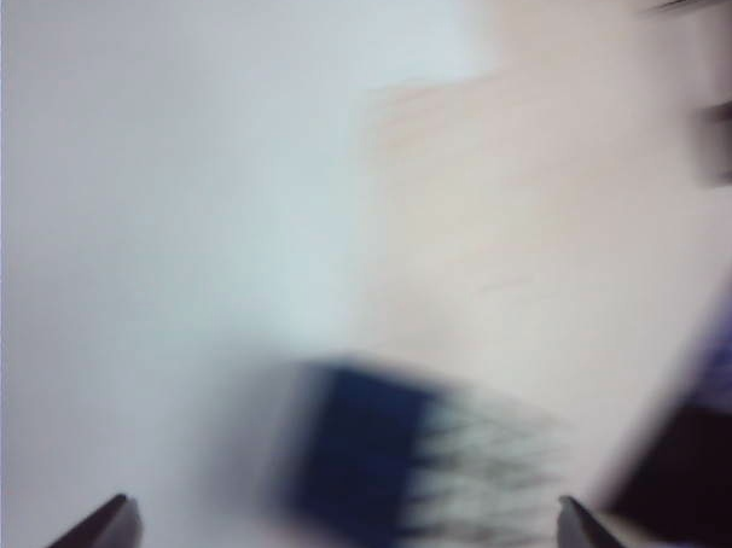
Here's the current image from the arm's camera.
Input: Do you know how far the fingertips are from the dark blurred block located at 399,471? Tell me briefly.
Output: Looks like 4.7 cm.
